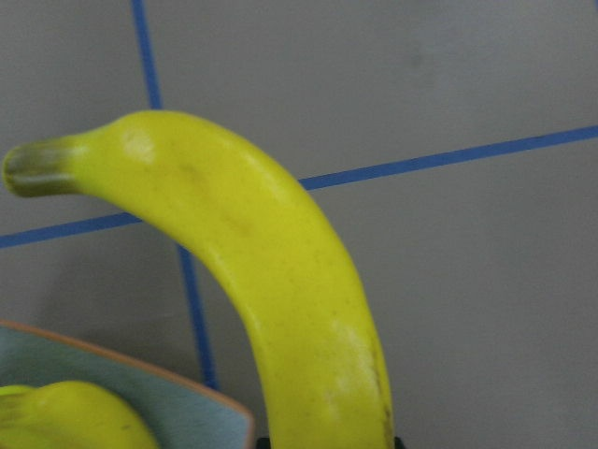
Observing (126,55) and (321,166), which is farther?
(126,55)

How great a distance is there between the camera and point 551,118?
34.4 cm

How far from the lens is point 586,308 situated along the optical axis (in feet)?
1.067

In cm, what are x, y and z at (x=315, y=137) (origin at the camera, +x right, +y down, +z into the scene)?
(1.3, -7.4, 35.9)

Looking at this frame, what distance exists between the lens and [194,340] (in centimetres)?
34.8

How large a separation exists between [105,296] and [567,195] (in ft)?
1.242

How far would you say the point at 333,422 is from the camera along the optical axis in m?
0.119

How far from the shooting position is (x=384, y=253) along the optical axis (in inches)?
13.52

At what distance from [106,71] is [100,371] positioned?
0.254 metres

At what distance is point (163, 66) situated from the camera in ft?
1.241

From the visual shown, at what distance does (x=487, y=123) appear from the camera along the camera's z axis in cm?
34.8

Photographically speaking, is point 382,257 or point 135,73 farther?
point 135,73

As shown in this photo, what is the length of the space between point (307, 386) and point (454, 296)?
0.798 feet

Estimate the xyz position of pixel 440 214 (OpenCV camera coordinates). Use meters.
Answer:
(0.112, -0.009, 0.343)

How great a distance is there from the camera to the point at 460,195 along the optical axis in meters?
0.343

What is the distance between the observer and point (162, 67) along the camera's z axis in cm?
37.8

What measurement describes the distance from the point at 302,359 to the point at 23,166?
0.374 feet

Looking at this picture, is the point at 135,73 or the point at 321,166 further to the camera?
the point at 135,73

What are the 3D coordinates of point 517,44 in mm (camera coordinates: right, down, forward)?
(178, -149, 354)

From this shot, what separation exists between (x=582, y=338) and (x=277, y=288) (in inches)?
11.69

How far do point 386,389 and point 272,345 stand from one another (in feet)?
0.116

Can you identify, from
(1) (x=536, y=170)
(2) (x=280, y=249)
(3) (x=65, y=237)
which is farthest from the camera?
(3) (x=65, y=237)

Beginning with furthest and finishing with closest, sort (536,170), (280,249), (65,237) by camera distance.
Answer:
(65,237)
(536,170)
(280,249)
